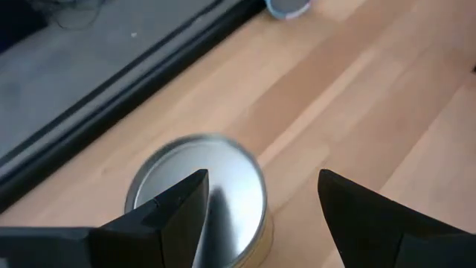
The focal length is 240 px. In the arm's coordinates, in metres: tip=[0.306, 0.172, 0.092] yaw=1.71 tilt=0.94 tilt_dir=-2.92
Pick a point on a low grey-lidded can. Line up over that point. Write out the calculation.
Low grey-lidded can: pixel (235, 242)
Where the gripper would land: (262, 180)
Gap right in the image ≈ -0.013 m
Gap up in the image ≈ -0.026 m
Image right, in the arm's axes = (cos(yaw), sin(yaw)) = (cos(1.71), sin(1.71)) = (-0.139, 0.990)
Image up, in the arm's axes = (-sin(yaw), cos(yaw)) = (-0.990, -0.139)
Move = gap right · image right + gap up · image up = -0.013 · (-0.139, 0.990) + (-0.026) · (-0.990, -0.139) = (0.028, -0.009) m
Target = tip + move = (0.306, 0.172) + (0.028, -0.009) = (0.334, 0.163) m
Distance to move = √(0.028² + (-0.009)²) = 0.029 m
Lined up to begin with (within 0.02 m)? 0.029 ≥ 0.02, so no
